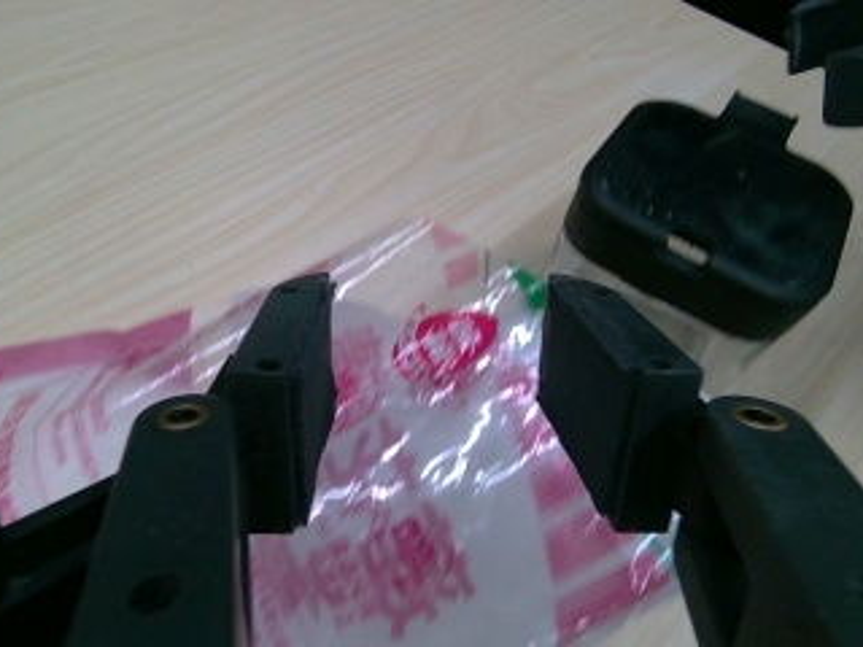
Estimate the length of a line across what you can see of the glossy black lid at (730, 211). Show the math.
Actual size ≈ 7.5 cm
Edges: (601, 147), (838, 265)
Apparent size = √((838 − 601)² + (265 − 147)²) = 265 px
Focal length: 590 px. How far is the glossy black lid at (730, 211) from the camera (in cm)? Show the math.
Depth = focal length × actual size ÷ apparent size = 590 × 7.5 ÷ 265 = 16.7 cm
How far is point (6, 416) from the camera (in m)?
0.20
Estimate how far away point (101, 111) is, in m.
0.30
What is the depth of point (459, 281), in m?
0.16
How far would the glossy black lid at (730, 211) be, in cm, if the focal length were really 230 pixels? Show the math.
Depth = focal length × actual size ÷ apparent size = 230 × 7.5 ÷ 265 = 6.5 cm
